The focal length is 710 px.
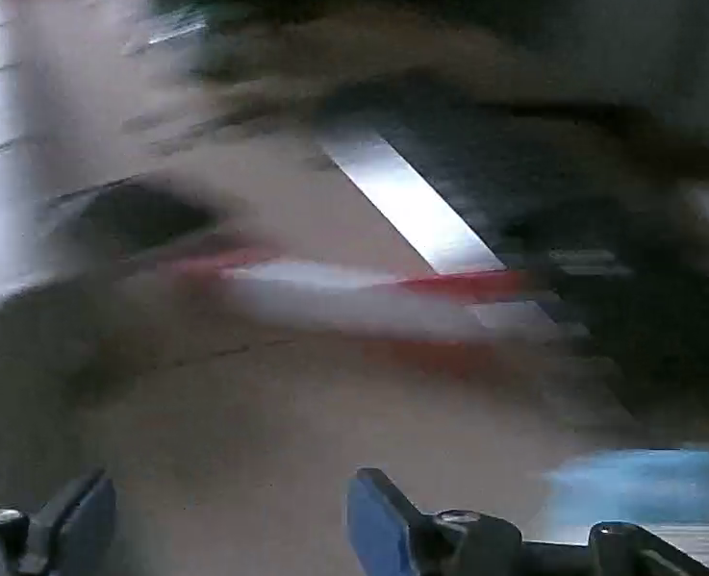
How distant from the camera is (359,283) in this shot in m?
0.380

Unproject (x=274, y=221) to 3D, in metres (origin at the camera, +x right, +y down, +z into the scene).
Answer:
(-0.053, -0.045, 0.486)

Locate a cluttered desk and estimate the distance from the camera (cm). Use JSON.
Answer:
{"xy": [275, 433], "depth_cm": 32.1}

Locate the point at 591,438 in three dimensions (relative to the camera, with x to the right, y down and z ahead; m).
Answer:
(0.119, 0.073, 0.340)

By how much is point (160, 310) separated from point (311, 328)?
84 millimetres

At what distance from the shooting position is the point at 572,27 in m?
0.586

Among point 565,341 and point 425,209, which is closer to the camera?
point 565,341

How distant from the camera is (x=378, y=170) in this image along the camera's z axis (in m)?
0.565

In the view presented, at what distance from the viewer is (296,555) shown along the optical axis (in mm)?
268

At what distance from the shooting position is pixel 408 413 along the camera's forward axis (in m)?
0.344

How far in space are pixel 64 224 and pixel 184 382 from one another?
0.118 meters

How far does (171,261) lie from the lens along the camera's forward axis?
39.1 cm

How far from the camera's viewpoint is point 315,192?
524 mm

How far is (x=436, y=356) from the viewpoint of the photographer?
379 millimetres

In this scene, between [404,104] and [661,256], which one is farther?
[404,104]

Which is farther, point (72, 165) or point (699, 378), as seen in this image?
point (72, 165)

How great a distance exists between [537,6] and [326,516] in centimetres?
51.2

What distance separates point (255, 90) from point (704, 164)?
0.442 metres
